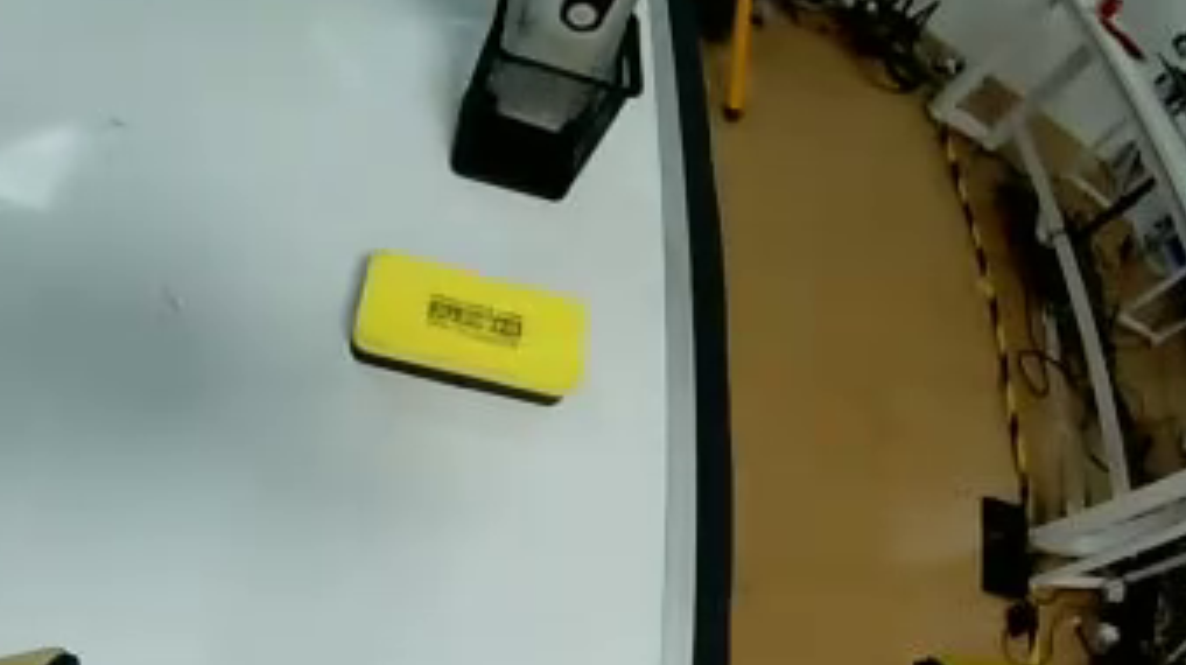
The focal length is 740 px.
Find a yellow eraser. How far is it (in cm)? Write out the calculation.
Location: (428, 316)
Endpoints: (358, 301), (582, 357)
Size in pixels = √((582 − 358)² + (357 − 301)²) = 231 px
Actual size ≈ 10.9 cm
Distance = focal length × actual size / size in pixels = 740 × 10.9 / 231 = 34.9 cm
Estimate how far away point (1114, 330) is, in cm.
202.7
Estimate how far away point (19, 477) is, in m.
0.276
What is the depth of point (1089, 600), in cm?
146.0
